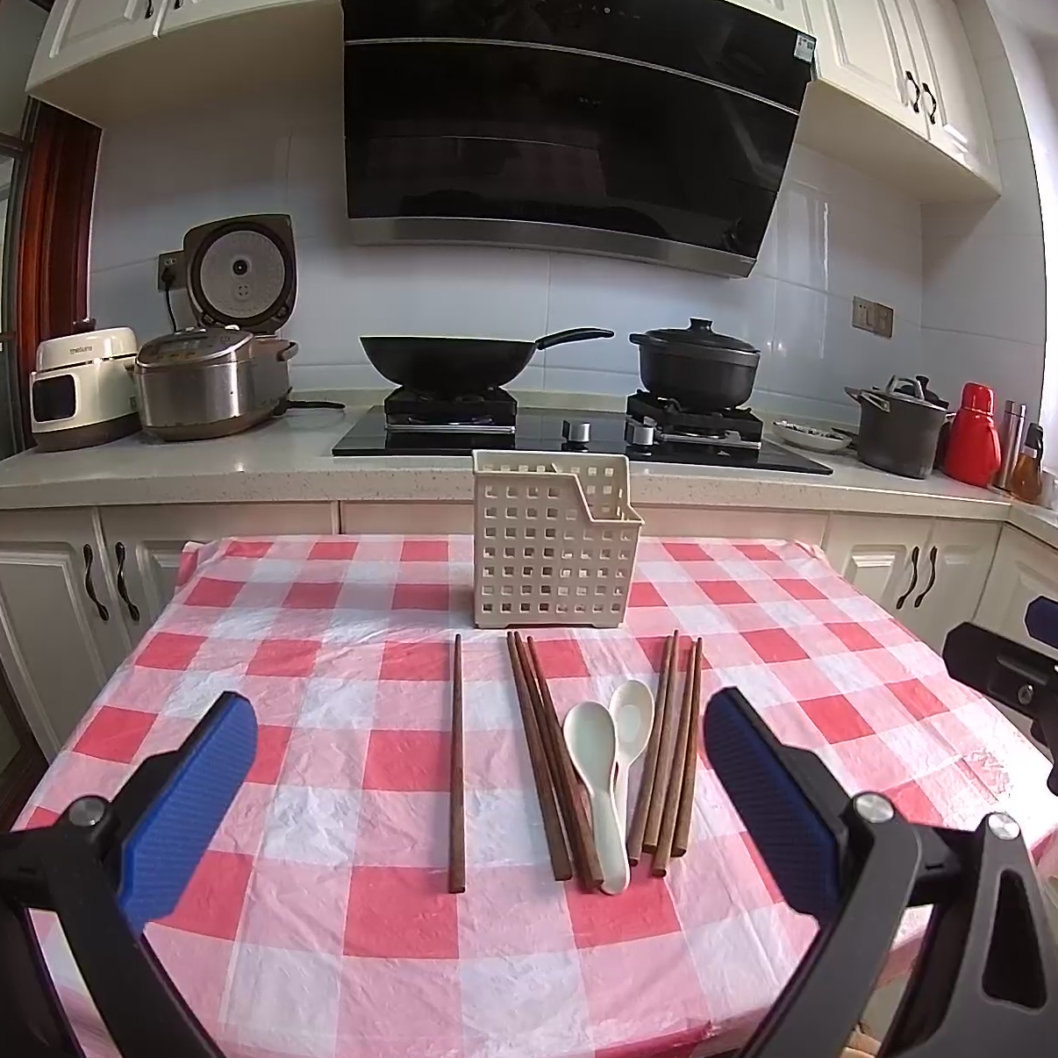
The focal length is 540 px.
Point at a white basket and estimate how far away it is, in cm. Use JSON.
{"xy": [554, 547], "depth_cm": 46.3}
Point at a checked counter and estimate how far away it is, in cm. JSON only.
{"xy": [326, 960], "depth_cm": 19.6}
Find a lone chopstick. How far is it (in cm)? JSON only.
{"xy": [455, 767], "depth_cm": 32.7}
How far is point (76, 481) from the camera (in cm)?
62.2
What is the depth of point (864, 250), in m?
1.092
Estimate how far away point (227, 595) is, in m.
0.532
